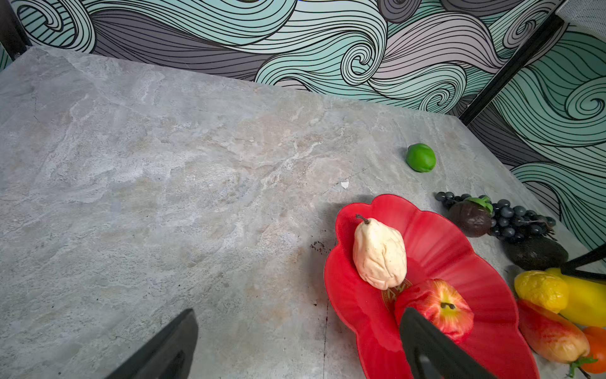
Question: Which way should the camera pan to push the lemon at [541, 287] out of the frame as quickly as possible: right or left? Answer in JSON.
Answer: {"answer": "left"}

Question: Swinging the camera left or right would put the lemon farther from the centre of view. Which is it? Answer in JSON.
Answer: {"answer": "left"}

